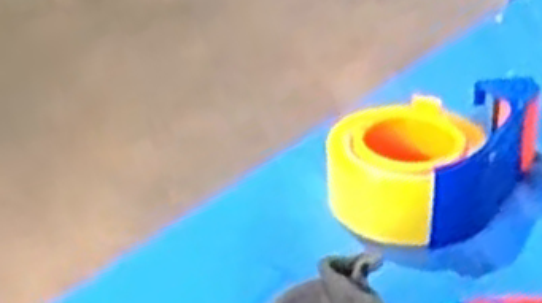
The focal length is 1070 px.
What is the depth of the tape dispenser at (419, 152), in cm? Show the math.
Opposite edges: (324, 151), (536, 151)
Actual size ≈ 14.2 cm
Size in pixels = 536 − 324 = 212 px
Depth = focal length × actual size ÷ size in pixels = 1070 × 14.2 ÷ 212 = 71.7 cm
